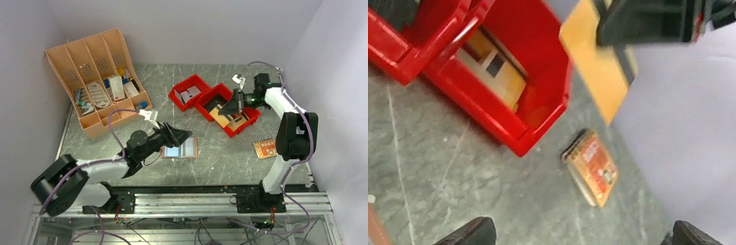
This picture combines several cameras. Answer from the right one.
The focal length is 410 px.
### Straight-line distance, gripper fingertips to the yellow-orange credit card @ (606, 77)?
The distance separating the yellow-orange credit card @ (606, 77) from the fingertips is 0.157 m.

